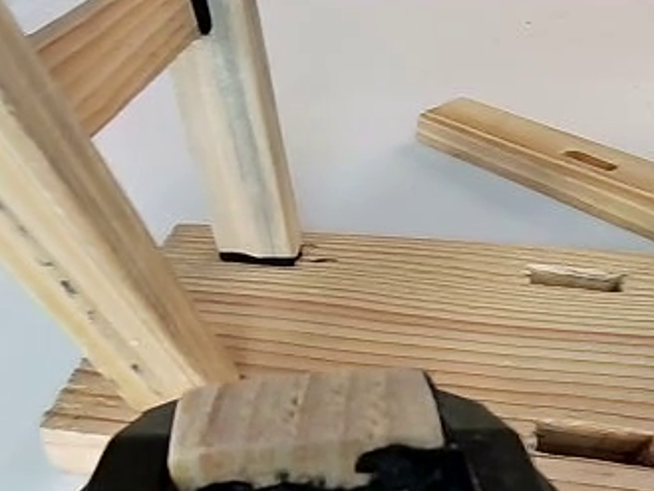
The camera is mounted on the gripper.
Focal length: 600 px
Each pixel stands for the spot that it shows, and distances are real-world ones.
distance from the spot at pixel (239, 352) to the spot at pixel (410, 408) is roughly 15.3 cm
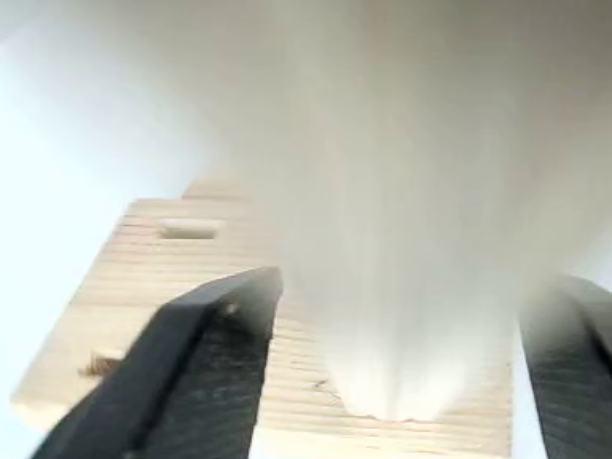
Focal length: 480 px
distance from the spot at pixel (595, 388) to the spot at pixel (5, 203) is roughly 44.8 cm
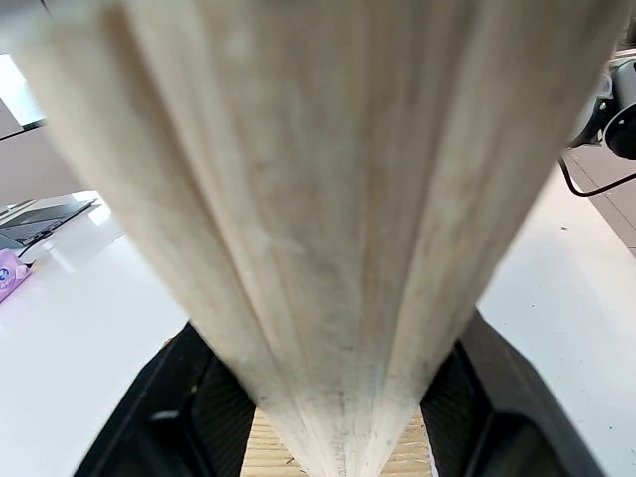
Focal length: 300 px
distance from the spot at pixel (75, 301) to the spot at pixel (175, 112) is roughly 49.1 cm
